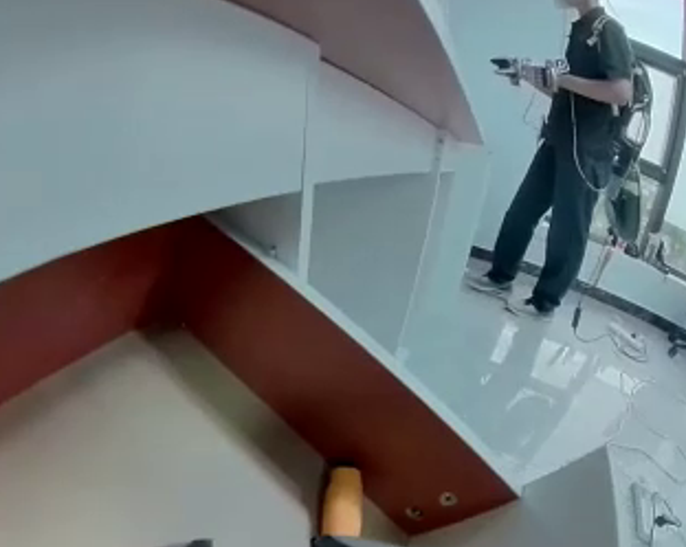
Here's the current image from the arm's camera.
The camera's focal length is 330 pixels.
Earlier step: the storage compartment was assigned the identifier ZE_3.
### Is the spot at (203, 222) farther from the camera than the open drawer near (58, 460)?
Yep

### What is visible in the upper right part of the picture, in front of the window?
A standing person in dark clothing

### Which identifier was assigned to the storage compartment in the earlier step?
The storage compartment was assigned the identifier ZE_3.

### What's the camera's distance to the spot at (168, 236) in cm? A rough figure will do.
22

### From this vantage point, how far off is the point near (339, 501) in cm? A rough figure will do.
19

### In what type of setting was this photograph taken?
An indoor room with windows

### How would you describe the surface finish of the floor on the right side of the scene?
The floor is smooth and glossy, with bright reflections visible on it.

